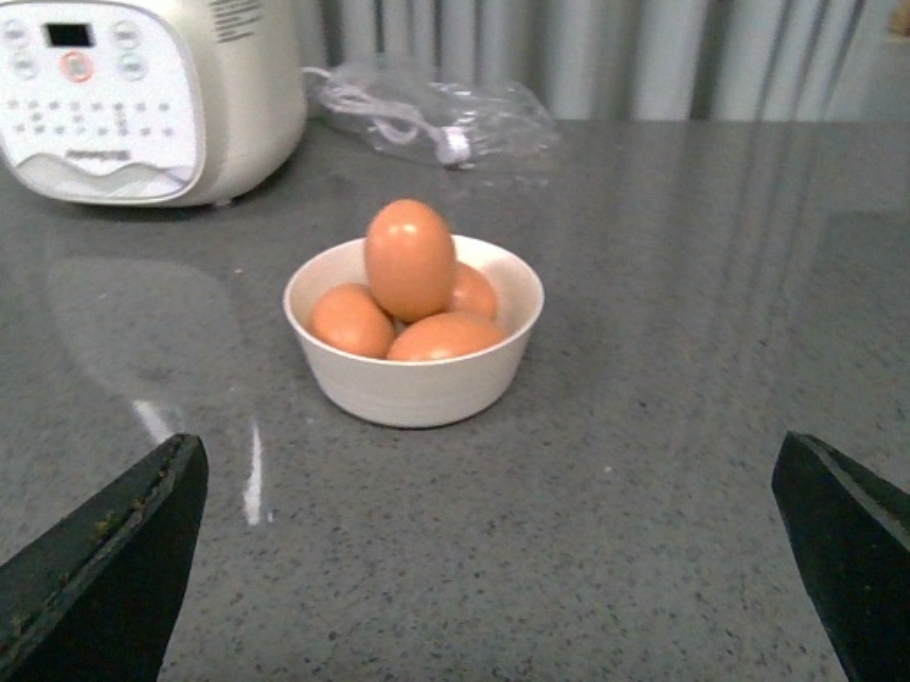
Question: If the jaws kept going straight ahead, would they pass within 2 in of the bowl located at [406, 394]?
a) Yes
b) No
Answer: b

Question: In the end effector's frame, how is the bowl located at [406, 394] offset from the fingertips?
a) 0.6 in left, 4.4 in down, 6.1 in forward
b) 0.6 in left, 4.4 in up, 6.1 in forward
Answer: a

